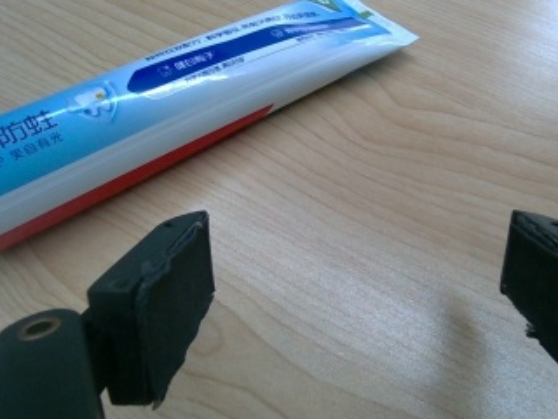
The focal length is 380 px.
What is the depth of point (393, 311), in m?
0.120
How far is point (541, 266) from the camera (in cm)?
7.8
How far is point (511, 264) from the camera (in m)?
0.089
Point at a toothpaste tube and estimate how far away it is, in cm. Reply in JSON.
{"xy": [46, 159], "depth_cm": 11.6}
